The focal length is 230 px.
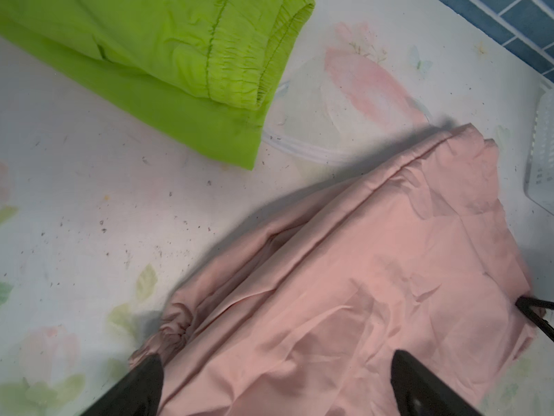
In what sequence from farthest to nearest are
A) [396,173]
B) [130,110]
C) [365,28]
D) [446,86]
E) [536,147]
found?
1. [536,147]
2. [446,86]
3. [365,28]
4. [396,173]
5. [130,110]

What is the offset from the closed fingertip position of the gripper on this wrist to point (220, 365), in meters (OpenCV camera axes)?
(-0.043, 0.057, 0.083)

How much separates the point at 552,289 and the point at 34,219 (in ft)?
2.461

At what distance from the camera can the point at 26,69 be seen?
0.197m

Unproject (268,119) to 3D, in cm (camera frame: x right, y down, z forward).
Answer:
(-0.9, -8.9, 26.2)

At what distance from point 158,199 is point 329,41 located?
27.0 centimetres

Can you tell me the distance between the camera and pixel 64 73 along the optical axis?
203 mm

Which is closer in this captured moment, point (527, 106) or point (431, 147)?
point (431, 147)

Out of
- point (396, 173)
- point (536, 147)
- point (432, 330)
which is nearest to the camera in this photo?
point (396, 173)

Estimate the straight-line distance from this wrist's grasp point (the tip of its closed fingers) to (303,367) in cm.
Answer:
14.9

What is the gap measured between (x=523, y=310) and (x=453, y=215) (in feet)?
0.587

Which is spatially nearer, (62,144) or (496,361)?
(62,144)

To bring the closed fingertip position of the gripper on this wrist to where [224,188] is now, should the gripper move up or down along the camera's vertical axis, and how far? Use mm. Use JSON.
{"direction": "up", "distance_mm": 74}

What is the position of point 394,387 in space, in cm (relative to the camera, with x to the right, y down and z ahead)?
(4.5, 6.5, 8.5)

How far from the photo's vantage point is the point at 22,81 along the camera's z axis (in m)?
0.195

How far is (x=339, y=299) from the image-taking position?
231mm

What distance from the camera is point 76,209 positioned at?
19.6 centimetres

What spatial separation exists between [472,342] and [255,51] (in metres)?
0.423

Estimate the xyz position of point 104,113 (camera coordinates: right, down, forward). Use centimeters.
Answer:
(-15.2, -7.7, 21.2)

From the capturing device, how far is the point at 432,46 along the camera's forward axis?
371mm

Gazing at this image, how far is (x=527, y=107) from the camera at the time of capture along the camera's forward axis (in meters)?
0.443

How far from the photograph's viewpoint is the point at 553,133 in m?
0.401

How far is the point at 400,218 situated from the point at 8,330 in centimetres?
35.7

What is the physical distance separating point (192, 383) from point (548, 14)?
0.692 metres

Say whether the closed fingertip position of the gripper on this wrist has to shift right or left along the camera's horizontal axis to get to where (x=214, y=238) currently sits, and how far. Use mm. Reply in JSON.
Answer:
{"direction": "left", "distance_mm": 61}

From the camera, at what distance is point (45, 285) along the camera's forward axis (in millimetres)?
182

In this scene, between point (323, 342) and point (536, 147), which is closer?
point (323, 342)
